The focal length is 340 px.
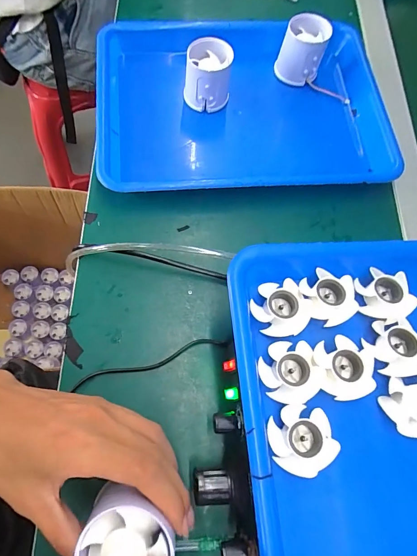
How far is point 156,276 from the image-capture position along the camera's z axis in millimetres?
344

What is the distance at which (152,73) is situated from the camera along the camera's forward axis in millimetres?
458

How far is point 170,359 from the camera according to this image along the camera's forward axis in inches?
12.27

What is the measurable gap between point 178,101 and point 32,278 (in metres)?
0.809

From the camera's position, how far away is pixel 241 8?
54.0cm

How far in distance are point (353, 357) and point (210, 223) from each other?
20.5 cm

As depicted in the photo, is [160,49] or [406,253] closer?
[406,253]

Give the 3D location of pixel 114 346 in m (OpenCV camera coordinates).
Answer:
(-0.091, 0.068, 0.314)

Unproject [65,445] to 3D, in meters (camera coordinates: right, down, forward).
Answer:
(-0.078, 0.092, 0.172)

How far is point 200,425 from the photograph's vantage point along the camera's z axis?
291 millimetres

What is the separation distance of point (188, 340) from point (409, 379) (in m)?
0.179

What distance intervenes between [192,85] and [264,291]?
28.4 centimetres

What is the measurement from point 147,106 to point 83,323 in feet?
0.962

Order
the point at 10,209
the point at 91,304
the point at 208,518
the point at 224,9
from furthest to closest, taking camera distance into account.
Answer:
the point at 10,209, the point at 224,9, the point at 91,304, the point at 208,518

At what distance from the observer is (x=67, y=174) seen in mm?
1072

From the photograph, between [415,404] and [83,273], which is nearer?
[415,404]

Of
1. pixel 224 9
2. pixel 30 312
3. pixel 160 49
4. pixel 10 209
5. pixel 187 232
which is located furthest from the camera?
pixel 30 312

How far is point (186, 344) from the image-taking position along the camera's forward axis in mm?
319

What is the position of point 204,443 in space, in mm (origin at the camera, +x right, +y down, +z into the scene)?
(-4, 146, 285)

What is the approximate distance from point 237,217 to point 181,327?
5.62 inches

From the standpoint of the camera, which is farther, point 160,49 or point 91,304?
point 160,49

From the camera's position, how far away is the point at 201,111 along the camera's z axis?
0.434 meters

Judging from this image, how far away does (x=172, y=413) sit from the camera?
0.961ft
